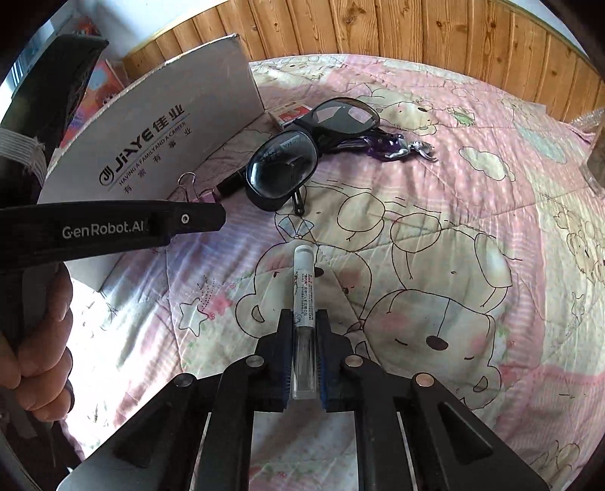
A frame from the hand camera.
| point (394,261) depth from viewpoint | 5.4 in. |
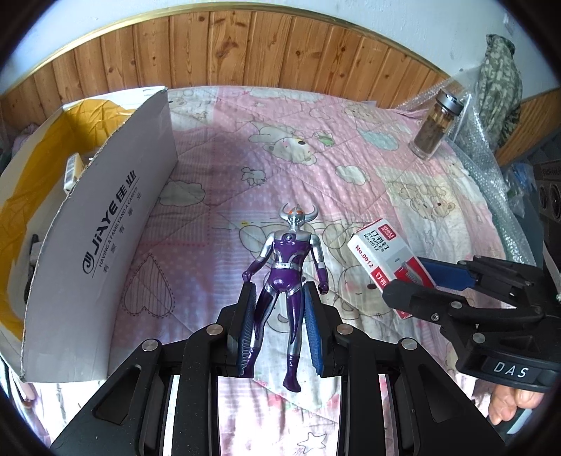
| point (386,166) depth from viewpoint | 14.1 in. |
